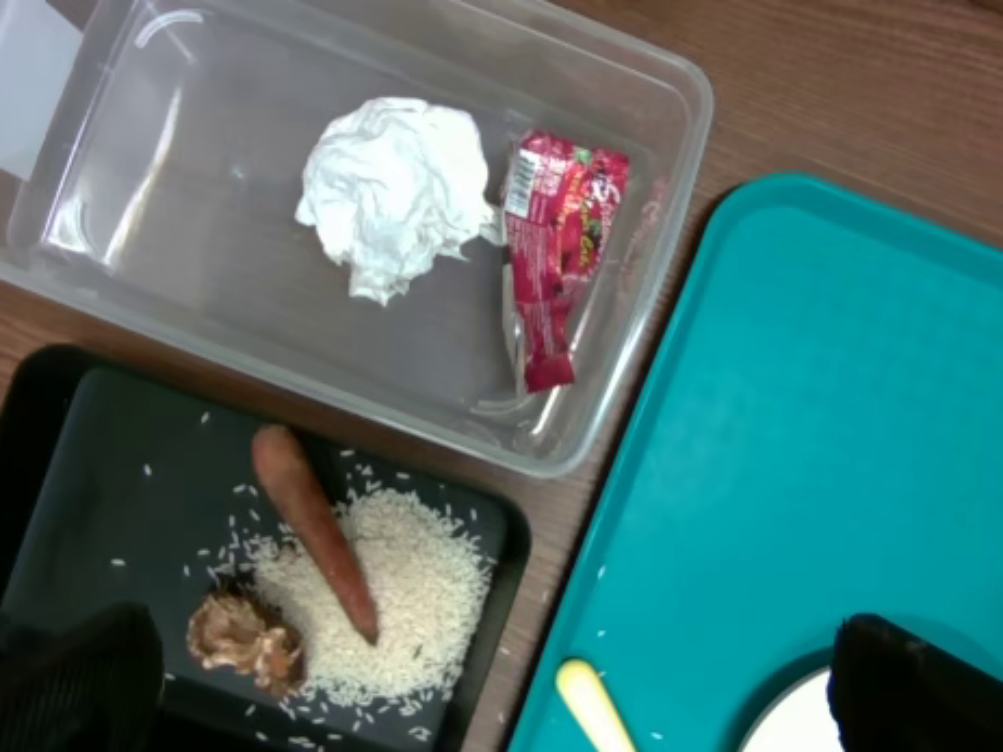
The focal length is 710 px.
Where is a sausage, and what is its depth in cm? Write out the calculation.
Pixel: (287, 477)
Edge pixels: (262, 429), (369, 642)
Size in pixels = √((369 − 262)² + (642 − 429)²) = 238 px
Real size ≈ 12.4 cm
Distance = focal length × real size / size in pixels = 710 × 12.4 / 238 = 37.0 cm
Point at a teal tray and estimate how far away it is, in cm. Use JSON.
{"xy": [908, 443], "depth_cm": 39.7}
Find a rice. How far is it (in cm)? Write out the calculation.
Pixel: (421, 564)
Edge pixels: (341, 507), (422, 697)
Size in pixels = √((422 − 341)² + (697 − 507)²) = 207 px
Real size ≈ 11.2 cm
Distance = focal length × real size / size in pixels = 710 × 11.2 / 207 = 38.4 cm
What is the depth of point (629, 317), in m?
0.292
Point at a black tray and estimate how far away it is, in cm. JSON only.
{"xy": [70, 510], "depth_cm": 38.1}
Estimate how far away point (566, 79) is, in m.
0.346
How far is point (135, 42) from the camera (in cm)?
38.1
